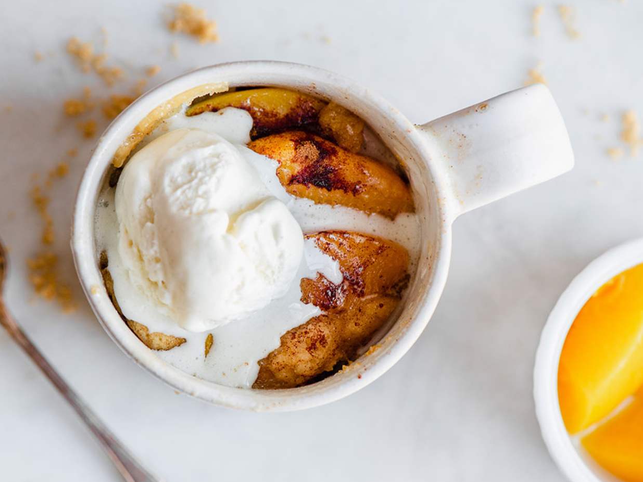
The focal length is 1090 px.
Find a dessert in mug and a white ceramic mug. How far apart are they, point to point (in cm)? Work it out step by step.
Dessert in mug: pixel (255, 236), depth ≈ 26.4 cm
White ceramic mug: pixel (435, 176), depth ≈ 26.4 cm
Offset in the image plane ≈ 4.6 cm
Depth offset = 26.4 - 26.4 = 0.0 cm
Straight-line distance = √(offset in the image plane² + depth offset²) = √(4.6² + 0.0²) = 4.6 cm
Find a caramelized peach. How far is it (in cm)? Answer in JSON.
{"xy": [335, 174], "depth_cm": 28.0}
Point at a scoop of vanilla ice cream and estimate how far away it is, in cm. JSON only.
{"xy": [202, 230], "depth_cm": 25.9}
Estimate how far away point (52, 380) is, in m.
0.310
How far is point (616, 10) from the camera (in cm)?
33.0
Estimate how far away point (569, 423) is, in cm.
31.7
